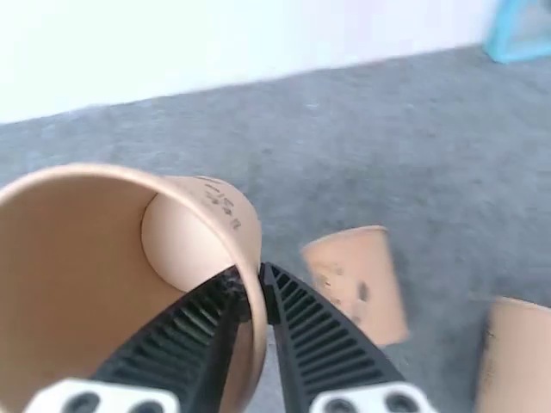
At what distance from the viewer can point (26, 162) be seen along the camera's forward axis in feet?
1.54

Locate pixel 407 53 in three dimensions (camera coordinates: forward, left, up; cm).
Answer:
(46.0, -15.9, 17.5)

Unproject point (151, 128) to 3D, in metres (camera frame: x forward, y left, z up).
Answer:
(0.460, 0.142, 0.088)

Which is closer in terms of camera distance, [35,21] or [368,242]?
[368,242]

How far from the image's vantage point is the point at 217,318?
103mm

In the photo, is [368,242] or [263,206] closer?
[368,242]

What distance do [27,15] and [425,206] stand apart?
1.415 feet

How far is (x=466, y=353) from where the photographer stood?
318 millimetres

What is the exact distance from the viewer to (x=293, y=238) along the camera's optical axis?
1.245 feet

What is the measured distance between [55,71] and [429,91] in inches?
16.44

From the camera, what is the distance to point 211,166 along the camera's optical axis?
426mm

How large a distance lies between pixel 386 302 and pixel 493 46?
33.3 cm

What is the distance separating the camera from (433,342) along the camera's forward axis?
1.065 feet

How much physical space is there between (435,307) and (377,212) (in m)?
0.10

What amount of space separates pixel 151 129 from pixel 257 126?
4.99 inches

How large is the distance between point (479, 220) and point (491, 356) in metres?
0.12

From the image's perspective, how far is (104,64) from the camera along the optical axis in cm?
44.5

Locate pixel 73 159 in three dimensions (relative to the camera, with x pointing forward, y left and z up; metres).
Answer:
(0.461, 0.232, 0.051)

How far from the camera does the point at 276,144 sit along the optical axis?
0.43m

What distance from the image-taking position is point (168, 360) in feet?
0.28

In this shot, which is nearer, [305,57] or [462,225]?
[462,225]
